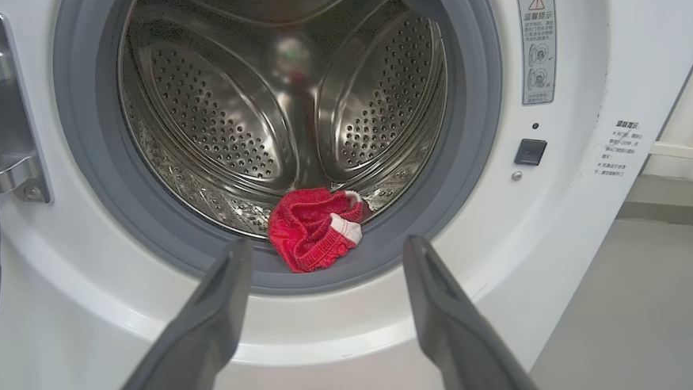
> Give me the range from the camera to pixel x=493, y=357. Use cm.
6.7 centimeters.
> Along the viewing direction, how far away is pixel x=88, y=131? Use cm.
28.2 centimeters.
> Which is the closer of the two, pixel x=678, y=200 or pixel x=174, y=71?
Pixel x=174, y=71.
